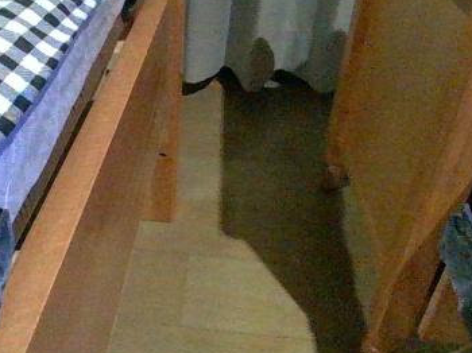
TCP lateral offset to the nightstand at (448, 58): Right 22.5cm
the nightstand at (448, 58) forward separation from fingertips along the tool axis: 34.6cm
